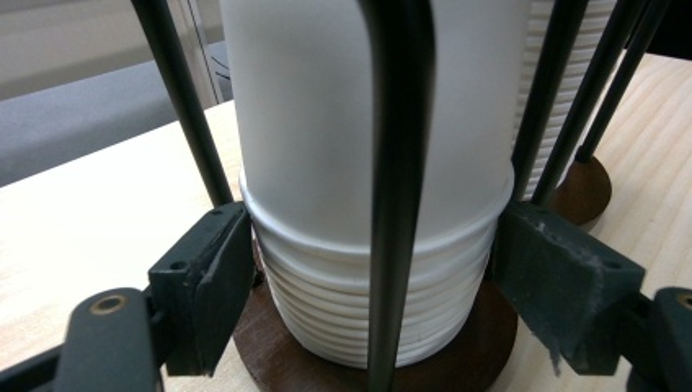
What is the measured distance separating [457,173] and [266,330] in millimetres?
89

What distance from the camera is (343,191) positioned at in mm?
60

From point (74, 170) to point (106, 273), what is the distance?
10.4 cm

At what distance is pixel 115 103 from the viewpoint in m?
1.660

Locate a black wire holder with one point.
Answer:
[399,162]

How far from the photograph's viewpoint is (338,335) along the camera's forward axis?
8.5 centimetres

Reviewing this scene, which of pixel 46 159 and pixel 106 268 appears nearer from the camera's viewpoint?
pixel 106 268

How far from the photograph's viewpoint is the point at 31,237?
176 mm

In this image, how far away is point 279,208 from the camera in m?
0.069

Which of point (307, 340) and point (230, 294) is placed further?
point (307, 340)

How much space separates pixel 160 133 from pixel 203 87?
1.350m

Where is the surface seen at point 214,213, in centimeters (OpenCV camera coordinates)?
(-3.2, 0.4, 8.6)

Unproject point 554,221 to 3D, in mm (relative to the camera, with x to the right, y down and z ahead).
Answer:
(47, 6, 79)

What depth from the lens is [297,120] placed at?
0.055 m

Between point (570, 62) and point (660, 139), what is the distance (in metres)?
0.160

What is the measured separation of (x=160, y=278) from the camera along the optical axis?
62 mm

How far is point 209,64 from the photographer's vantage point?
1.398m

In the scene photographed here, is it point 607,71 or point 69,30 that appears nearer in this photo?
point 607,71
